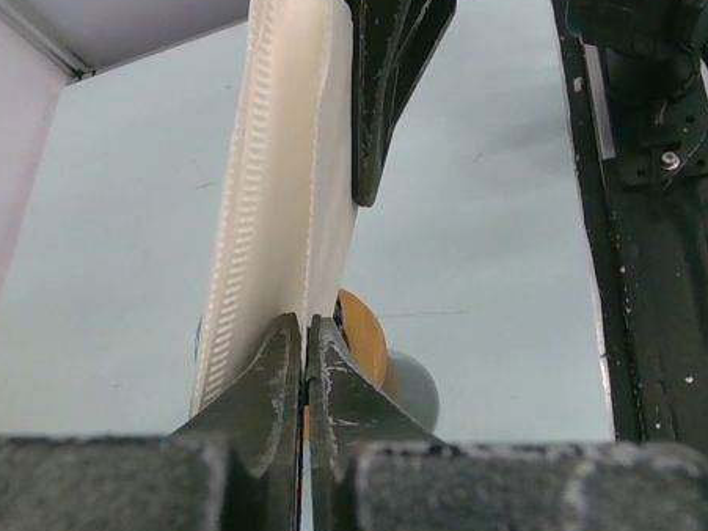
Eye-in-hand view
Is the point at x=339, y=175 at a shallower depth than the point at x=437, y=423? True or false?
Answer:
true
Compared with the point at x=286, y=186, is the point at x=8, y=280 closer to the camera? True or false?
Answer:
false
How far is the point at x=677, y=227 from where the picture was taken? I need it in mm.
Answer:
471 mm
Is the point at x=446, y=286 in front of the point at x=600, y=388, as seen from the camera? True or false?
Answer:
false
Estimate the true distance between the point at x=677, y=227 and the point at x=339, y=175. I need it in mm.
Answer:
387 mm
